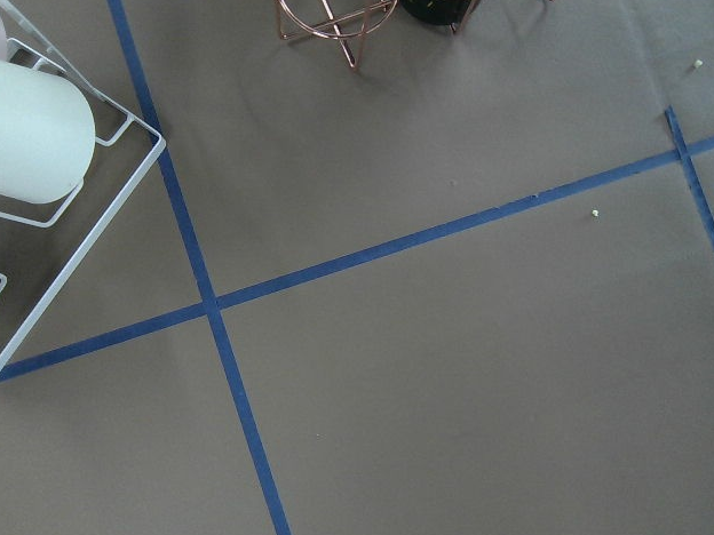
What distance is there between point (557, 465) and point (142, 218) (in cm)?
36.8

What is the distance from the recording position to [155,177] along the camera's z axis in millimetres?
398

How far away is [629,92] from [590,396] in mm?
252

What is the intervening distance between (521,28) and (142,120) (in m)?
0.31

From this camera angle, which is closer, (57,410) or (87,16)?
(57,410)

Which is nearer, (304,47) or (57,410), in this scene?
(57,410)

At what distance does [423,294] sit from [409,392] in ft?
0.25

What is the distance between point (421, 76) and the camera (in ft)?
1.40

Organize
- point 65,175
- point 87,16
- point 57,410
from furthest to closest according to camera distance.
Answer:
point 87,16
point 57,410
point 65,175

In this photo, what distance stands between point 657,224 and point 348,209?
25.3cm

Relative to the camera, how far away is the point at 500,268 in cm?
41.9

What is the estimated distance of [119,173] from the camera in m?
0.40

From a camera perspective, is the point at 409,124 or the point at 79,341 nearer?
the point at 79,341

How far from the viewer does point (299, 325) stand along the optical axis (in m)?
0.40

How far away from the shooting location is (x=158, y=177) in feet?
1.31

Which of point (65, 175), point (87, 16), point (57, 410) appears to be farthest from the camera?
point (87, 16)

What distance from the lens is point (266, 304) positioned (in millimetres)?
398

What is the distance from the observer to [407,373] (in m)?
0.41

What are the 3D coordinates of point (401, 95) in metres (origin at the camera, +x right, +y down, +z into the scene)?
(0.035, -0.136, 0.423)

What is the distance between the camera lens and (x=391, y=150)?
41.8 cm

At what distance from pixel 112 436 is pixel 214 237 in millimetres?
160

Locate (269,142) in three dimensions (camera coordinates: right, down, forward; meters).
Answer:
(-0.067, -0.096, 0.409)

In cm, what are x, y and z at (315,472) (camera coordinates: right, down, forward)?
(-3.1, 15.2, 39.2)
